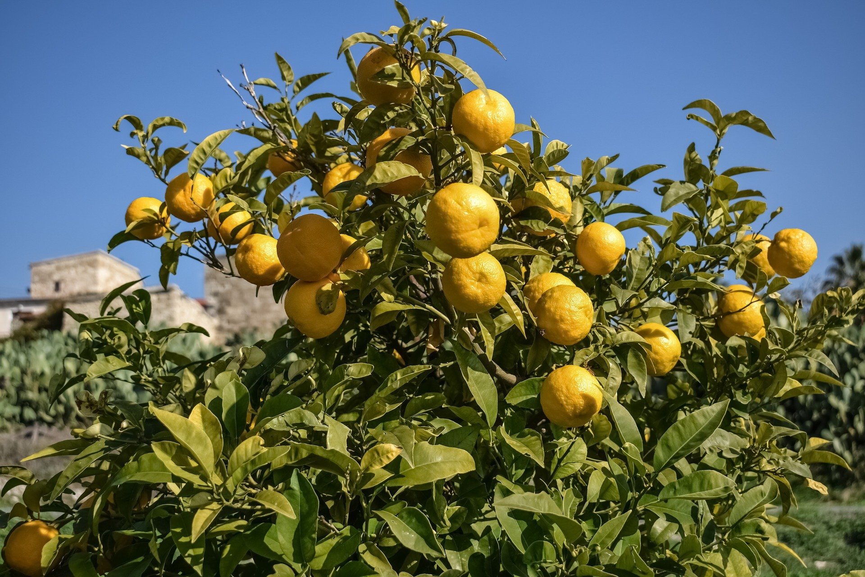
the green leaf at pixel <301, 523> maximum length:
9.5 centimeters
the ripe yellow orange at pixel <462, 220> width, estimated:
7.7 centimeters
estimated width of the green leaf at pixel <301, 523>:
4.3 centimeters
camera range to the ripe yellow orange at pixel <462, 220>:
97.4 centimeters
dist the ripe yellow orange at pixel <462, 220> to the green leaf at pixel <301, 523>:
35.6 centimeters
